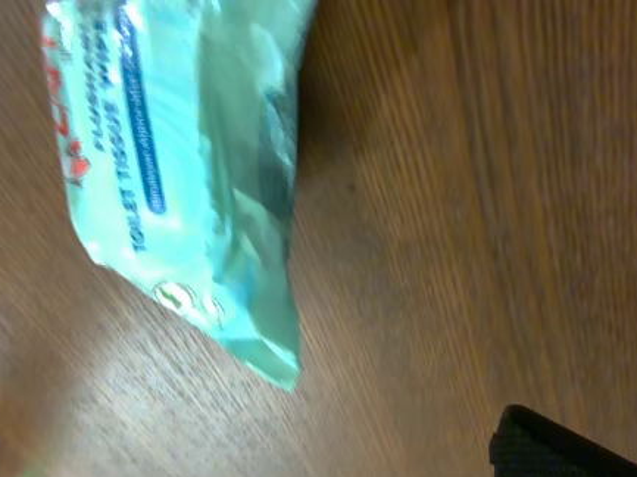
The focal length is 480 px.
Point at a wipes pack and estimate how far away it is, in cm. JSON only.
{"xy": [172, 71], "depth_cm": 10.3}
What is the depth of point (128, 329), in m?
0.200
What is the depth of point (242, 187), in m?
0.123
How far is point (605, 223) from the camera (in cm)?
16.8
